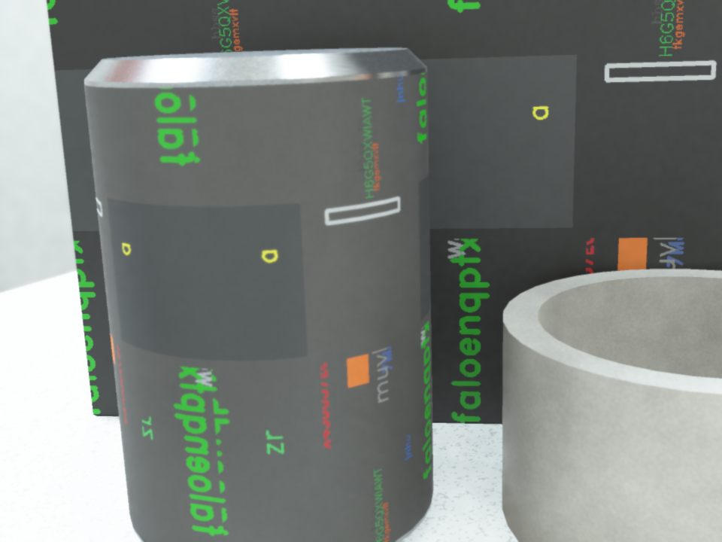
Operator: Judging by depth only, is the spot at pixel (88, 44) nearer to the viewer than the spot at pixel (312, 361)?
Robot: No.
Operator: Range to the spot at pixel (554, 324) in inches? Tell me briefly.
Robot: Looks like 9.2in.
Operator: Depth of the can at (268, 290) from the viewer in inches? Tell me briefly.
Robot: 7.0in, roughly.
